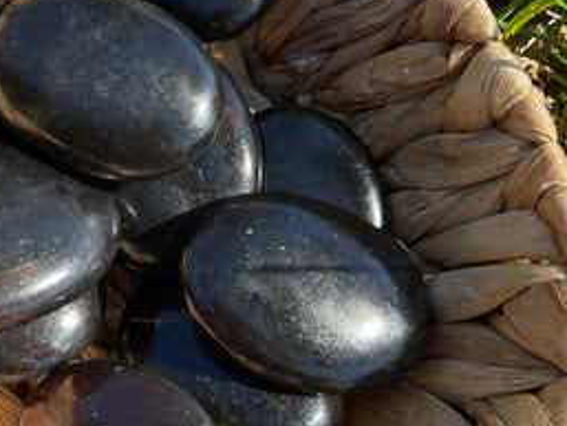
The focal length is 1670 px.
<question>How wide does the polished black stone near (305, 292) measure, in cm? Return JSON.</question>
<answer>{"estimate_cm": 4.6}</answer>
